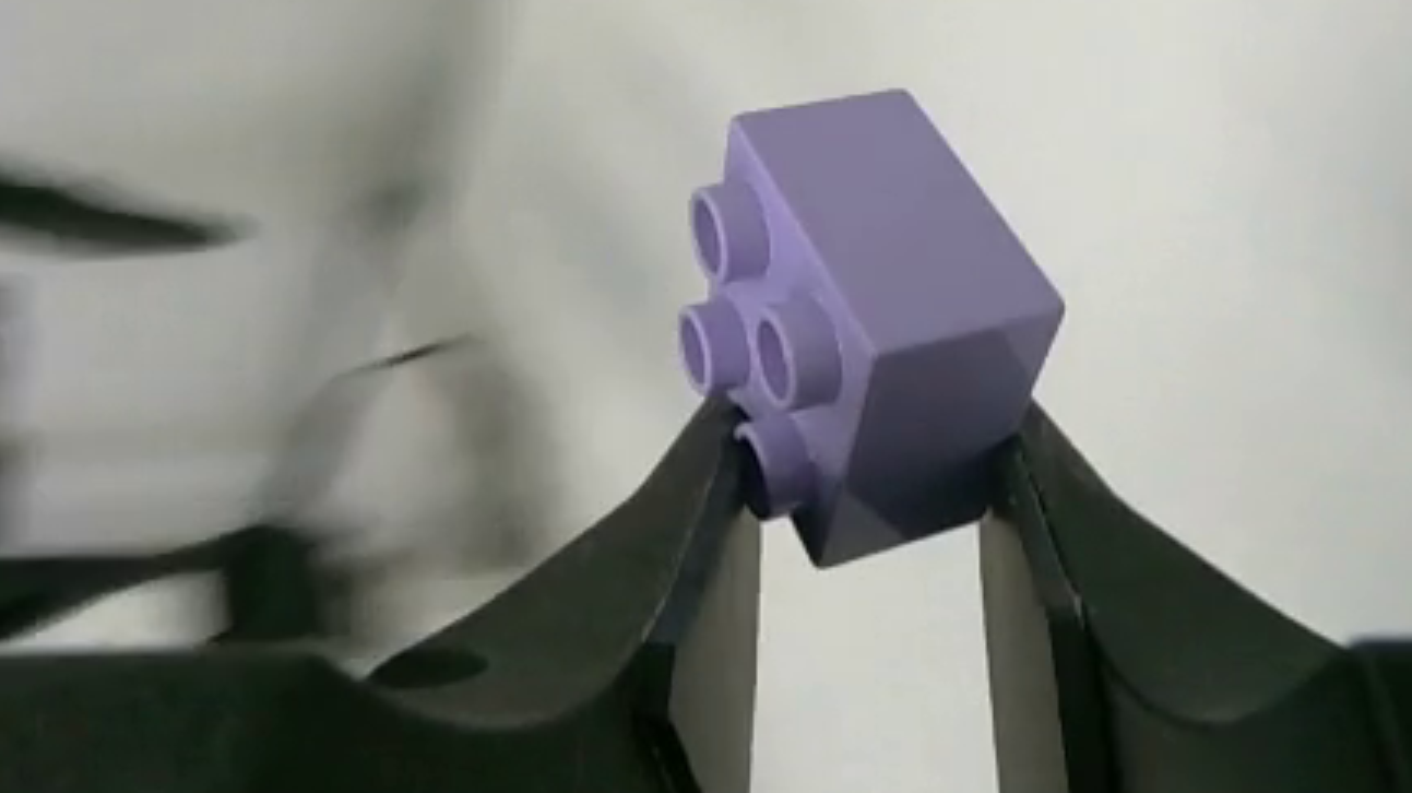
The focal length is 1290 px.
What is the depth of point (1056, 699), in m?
0.077
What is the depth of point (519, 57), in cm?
65.8
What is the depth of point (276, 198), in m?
0.911
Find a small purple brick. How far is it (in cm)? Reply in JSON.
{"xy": [879, 319], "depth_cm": 10.8}
